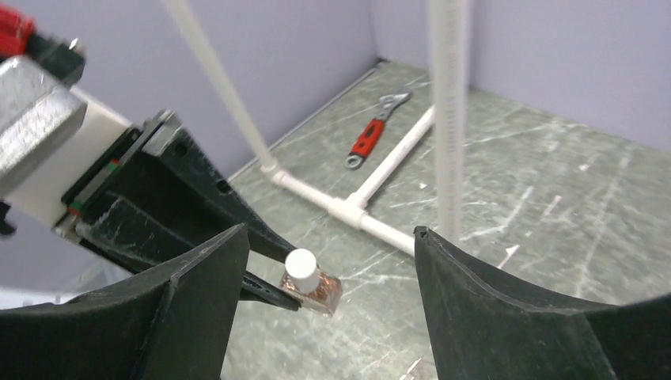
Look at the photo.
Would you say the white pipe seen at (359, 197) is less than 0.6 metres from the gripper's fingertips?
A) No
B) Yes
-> B
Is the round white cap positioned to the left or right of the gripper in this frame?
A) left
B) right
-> A
